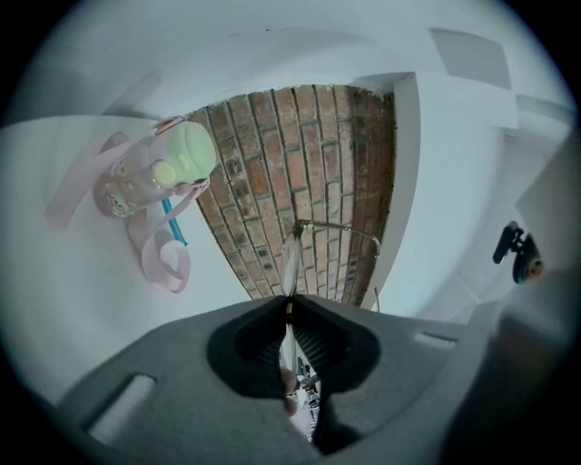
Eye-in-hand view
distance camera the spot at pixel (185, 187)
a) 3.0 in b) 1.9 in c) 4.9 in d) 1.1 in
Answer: c
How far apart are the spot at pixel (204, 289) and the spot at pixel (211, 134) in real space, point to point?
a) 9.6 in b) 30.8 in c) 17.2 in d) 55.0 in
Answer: c
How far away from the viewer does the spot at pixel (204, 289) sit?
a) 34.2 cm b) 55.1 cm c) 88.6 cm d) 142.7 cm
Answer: a
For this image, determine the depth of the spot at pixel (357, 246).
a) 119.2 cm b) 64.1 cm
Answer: b
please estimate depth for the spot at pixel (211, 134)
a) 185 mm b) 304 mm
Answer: b
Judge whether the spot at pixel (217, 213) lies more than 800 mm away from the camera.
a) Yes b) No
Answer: b
